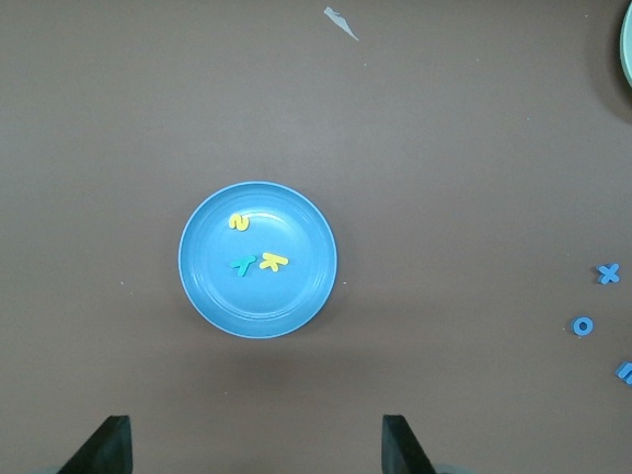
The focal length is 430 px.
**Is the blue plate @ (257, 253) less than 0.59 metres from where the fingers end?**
Yep.

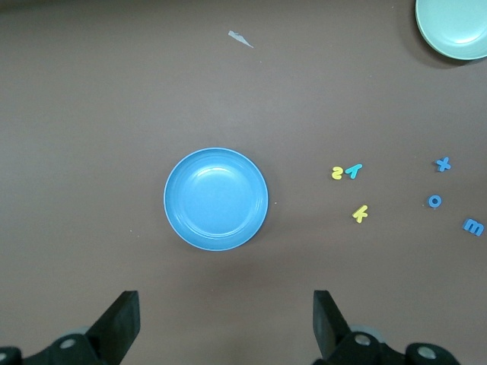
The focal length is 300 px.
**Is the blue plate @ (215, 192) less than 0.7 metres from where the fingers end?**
Yep.

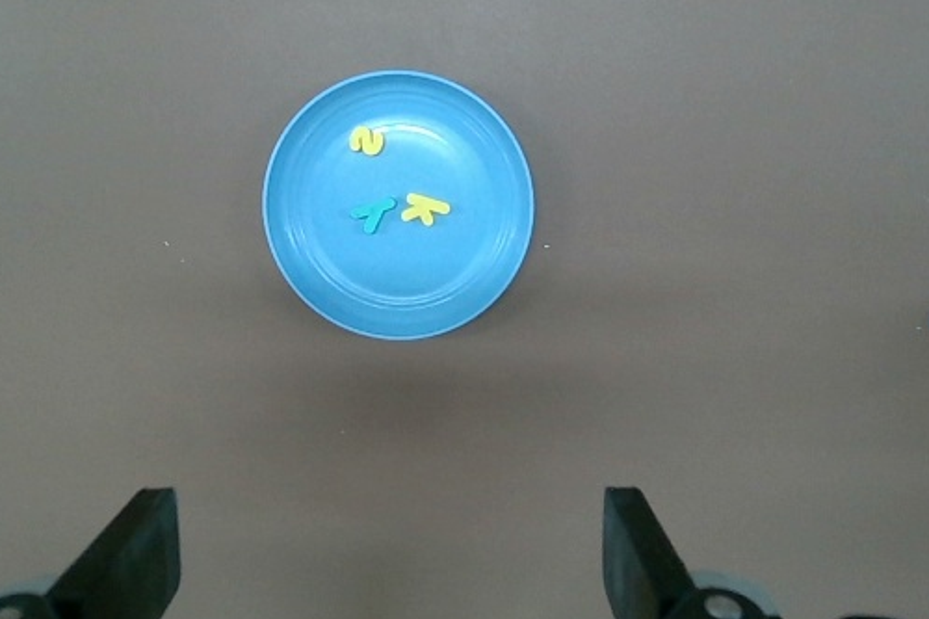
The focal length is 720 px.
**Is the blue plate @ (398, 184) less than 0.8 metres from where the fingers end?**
Yep.

